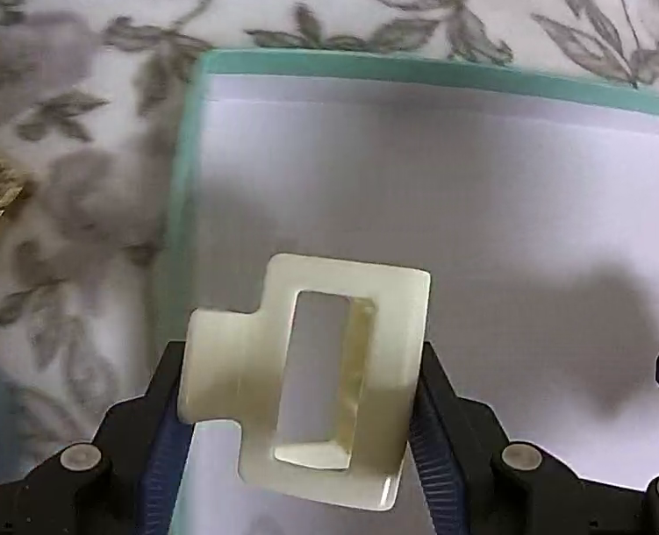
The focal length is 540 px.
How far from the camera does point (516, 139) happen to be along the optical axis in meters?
0.210

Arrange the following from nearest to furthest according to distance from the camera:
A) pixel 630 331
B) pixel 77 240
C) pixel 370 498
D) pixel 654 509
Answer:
pixel 654 509 → pixel 370 498 → pixel 77 240 → pixel 630 331

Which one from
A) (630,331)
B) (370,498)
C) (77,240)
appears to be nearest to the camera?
(370,498)

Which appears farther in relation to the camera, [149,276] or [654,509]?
[149,276]

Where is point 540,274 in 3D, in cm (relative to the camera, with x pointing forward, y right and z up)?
(20.0, 8.2, -0.4)

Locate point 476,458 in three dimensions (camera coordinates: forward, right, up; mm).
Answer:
(80, 23, -30)

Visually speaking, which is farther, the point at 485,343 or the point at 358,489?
the point at 485,343

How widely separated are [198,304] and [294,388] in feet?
0.139

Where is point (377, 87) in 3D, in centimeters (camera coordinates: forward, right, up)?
(19.2, 1.8, 6.7)

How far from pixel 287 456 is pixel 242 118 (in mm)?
130

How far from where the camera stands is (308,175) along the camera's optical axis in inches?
7.59

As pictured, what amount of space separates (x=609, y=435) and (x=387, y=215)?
0.129 metres

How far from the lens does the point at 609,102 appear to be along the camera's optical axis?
7.99 inches

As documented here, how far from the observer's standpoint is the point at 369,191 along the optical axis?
0.195 meters

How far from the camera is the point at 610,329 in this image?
201 mm

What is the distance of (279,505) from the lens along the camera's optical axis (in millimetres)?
168

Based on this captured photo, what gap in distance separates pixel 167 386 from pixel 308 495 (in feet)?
0.117

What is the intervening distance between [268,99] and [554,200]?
0.122 m

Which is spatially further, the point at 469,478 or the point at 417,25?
the point at 417,25

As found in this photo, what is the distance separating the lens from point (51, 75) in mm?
186

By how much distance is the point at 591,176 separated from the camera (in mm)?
214

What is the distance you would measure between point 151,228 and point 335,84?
0.277 feet

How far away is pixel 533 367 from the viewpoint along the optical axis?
192mm
